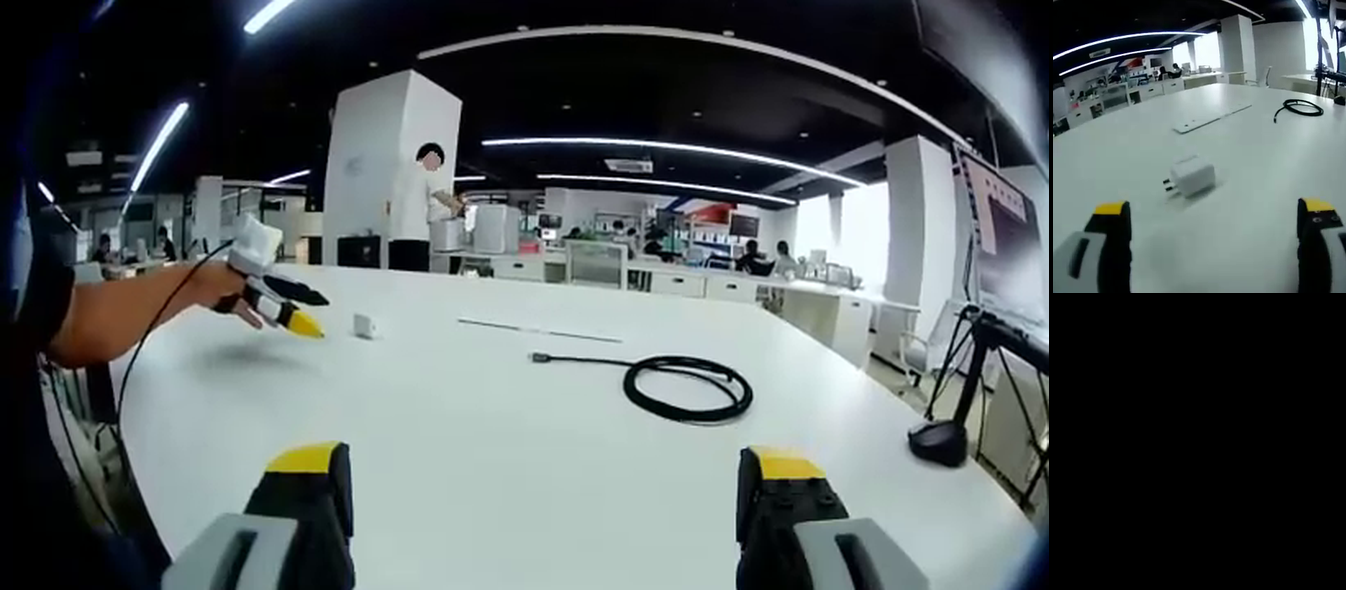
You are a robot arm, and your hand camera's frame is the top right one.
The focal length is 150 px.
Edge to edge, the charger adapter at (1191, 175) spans 4.4 cm.
